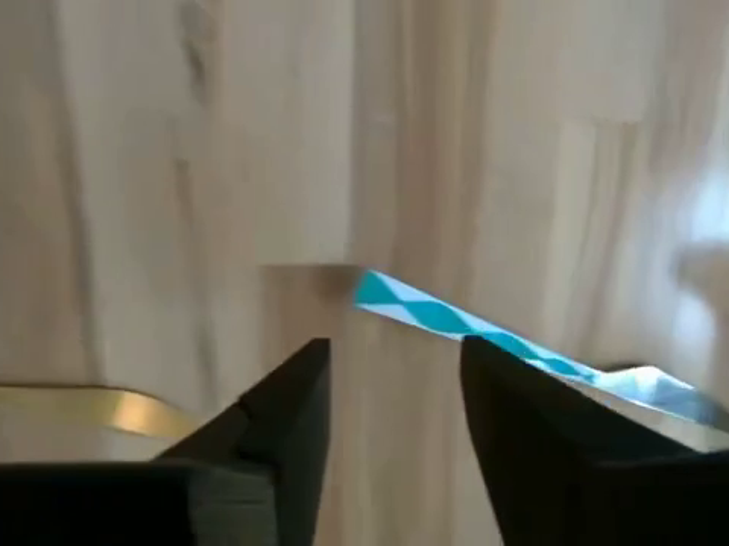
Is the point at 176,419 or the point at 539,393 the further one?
the point at 176,419

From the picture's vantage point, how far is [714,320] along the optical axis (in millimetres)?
245

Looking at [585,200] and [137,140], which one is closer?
[137,140]

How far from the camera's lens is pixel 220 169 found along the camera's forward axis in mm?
168

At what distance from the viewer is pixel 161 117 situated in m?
0.160

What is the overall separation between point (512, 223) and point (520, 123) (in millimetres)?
40

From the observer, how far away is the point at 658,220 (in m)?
0.224

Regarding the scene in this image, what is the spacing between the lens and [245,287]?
178 millimetres

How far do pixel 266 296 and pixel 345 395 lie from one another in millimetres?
52

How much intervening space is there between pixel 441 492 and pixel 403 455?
2.8 centimetres

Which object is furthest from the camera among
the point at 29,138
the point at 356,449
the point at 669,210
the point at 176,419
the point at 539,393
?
the point at 669,210

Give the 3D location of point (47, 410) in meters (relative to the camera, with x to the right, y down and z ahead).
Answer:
(-0.110, 0.048, 0.167)

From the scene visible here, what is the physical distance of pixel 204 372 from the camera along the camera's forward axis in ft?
0.591

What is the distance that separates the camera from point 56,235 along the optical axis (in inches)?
6.23

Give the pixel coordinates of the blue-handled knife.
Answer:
(526, 352)

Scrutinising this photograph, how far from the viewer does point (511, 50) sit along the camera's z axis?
189mm

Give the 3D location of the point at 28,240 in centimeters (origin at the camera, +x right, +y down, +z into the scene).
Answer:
(-10.9, -1.1, 15.6)
